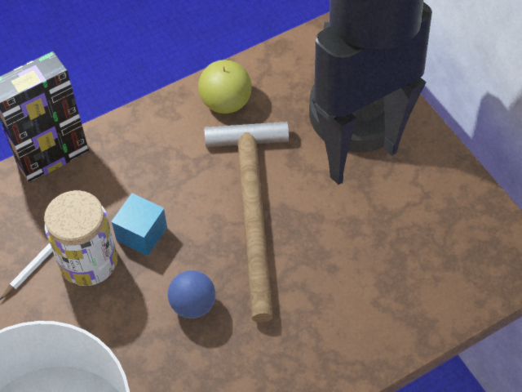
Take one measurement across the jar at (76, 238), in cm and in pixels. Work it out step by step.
True size ≈ 6.9 cm
Edges: (51, 246), (110, 230)
Size in the image = √((110 - 51)² + (246 - 230)²) = 61 px
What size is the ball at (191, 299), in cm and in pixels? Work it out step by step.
True size ≈ 5.5 cm
Edges: (191, 270), (191, 318)
Size in the image = 318 - 270 = 48 px
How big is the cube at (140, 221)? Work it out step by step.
True size ≈ 6.2 cm
Edges: (128, 245), (150, 202)
Size in the image = √((150 - 128)² + (245 - 202)²) = 48 px
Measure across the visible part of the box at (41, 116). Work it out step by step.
True size ≈ 9.3 cm
Edges: (4, 131), (76, 103)
Size in the image = √((76 - 4)² + (131 - 103)²) = 77 px
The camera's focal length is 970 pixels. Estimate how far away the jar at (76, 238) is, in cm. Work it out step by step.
Distance from the camera = focal length · true size / size in the image = 970 · 6.9 / 61 = 109.7 cm
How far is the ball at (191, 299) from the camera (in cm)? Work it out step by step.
Distance from the camera = focal length · true size / size in the image = 970 · 5.5 / 48 = 111.1 cm
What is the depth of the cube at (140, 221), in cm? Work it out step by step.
Distance from the camera = focal length · true size / size in the image = 970 · 6.2 / 48 = 125.3 cm
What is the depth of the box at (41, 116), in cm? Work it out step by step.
Distance from the camera = focal length · true size / size in the image = 970 · 9.3 / 77 = 117.2 cm
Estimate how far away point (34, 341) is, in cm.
106.8
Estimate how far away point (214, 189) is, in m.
1.260
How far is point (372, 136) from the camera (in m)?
1.263
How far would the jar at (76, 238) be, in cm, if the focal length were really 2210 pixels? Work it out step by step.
Distance from the camera = focal length · true size / size in the image = 2210 · 6.9 / 61 = 250.0 cm
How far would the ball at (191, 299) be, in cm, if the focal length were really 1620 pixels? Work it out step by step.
Distance from the camera = focal length · true size / size in the image = 1620 · 5.5 / 48 = 185.6 cm
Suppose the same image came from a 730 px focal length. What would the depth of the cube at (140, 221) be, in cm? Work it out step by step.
Distance from the camera = focal length · true size / size in the image = 730 · 6.2 / 48 = 94.3 cm
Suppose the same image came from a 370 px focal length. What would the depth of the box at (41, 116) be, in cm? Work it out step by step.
Distance from the camera = focal length · true size / size in the image = 370 · 9.3 / 77 = 44.7 cm
